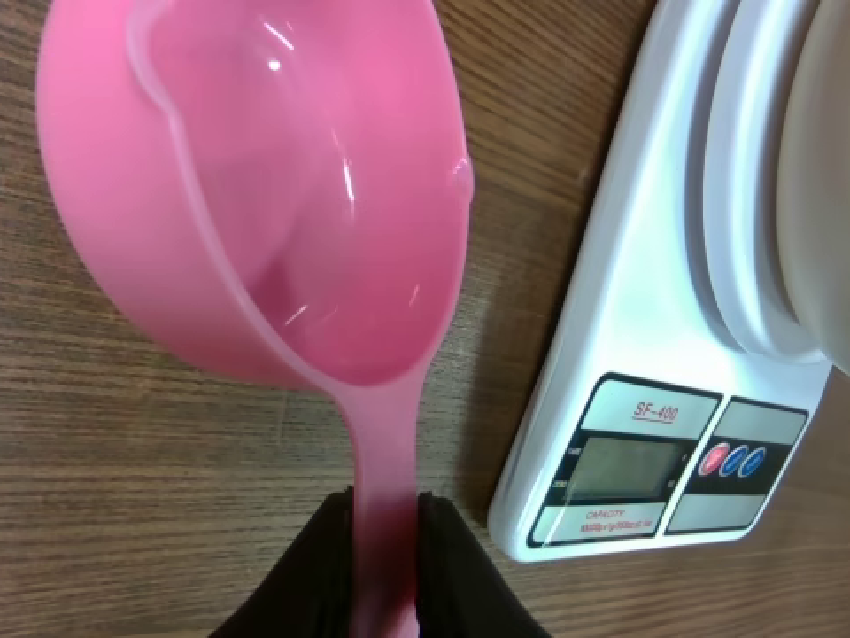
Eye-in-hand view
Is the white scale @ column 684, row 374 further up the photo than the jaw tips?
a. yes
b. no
a

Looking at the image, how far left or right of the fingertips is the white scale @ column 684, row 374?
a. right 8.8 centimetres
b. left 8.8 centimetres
a

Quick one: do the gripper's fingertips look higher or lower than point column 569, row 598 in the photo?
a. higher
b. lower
a

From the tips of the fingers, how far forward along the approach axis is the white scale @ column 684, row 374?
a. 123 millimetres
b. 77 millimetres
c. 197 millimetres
b

